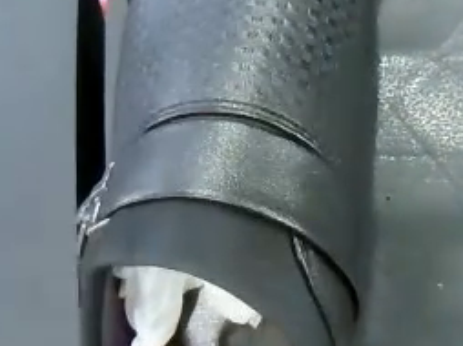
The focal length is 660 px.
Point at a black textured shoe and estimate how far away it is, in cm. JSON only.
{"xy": [237, 184], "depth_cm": 14.6}
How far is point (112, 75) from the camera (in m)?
0.242
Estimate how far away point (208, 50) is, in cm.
17.0
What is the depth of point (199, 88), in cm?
16.3
